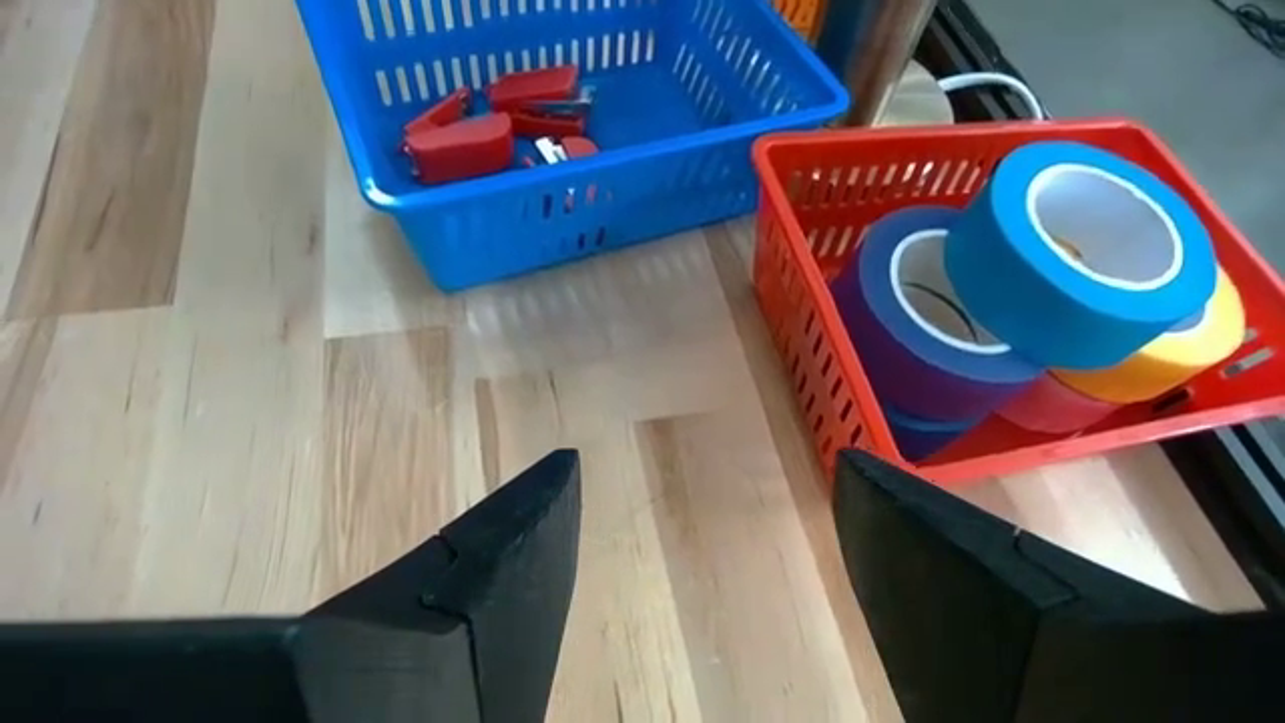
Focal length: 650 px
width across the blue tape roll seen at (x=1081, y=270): 0.06 meters
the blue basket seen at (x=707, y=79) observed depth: 0.27 meters
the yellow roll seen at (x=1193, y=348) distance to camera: 0.18 meters
